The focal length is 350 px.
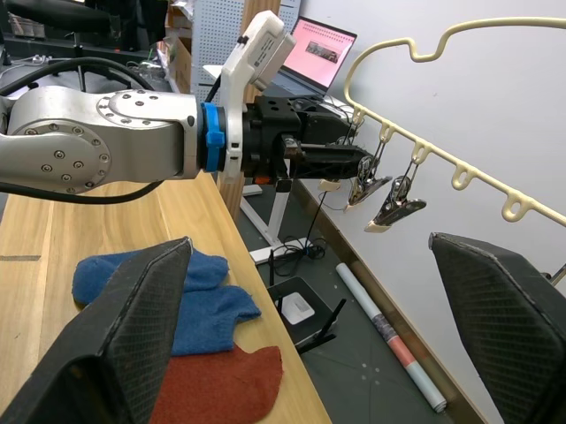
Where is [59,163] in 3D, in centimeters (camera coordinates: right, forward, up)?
(-13.8, 20.9, 2.8)

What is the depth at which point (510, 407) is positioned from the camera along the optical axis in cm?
7.1

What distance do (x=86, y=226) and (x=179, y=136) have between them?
0.301 meters

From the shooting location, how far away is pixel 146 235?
18.51 inches

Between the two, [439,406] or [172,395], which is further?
[439,406]

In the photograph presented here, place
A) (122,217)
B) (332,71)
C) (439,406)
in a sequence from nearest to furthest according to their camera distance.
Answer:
(122,217) < (439,406) < (332,71)

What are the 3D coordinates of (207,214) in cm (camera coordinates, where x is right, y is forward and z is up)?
(-12.2, 54.2, -0.8)

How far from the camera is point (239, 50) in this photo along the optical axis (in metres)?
0.237

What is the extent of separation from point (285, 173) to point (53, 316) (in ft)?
0.933

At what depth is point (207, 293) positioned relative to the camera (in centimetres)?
40.3

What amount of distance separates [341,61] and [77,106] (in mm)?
1216

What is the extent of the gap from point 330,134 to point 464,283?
0.205 m

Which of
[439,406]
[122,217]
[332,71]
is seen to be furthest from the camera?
[332,71]

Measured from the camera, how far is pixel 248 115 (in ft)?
0.833

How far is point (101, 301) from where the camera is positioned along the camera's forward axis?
6.6 cm

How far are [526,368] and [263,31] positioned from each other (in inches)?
8.95

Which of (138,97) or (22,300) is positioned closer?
(138,97)

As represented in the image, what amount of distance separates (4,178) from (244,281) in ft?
0.936

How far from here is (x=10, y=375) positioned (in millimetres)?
294

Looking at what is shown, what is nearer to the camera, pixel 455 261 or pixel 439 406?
pixel 455 261

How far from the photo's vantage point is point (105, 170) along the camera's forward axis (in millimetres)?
228

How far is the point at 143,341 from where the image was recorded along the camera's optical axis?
2.70 inches

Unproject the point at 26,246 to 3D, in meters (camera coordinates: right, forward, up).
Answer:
(-0.310, 0.408, -0.045)
